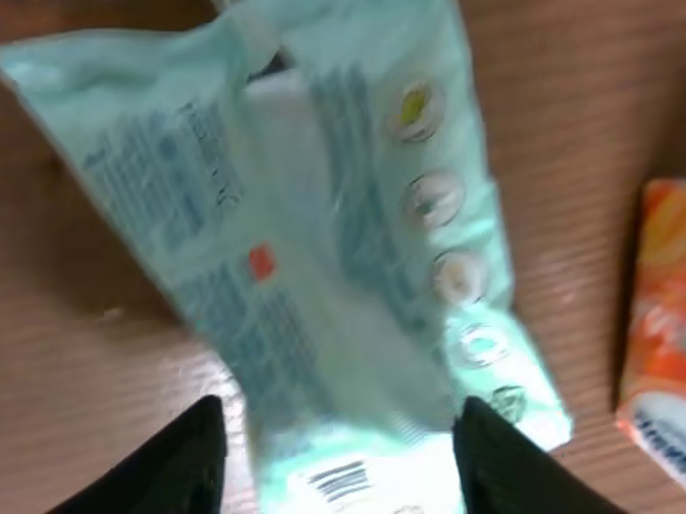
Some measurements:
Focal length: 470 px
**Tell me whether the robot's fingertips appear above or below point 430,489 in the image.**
above

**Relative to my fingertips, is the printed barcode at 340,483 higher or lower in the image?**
lower

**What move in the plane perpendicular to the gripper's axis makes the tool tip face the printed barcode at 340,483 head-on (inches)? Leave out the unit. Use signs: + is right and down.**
[0.1, 0.6]

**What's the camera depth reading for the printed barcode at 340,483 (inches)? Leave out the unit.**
3.9

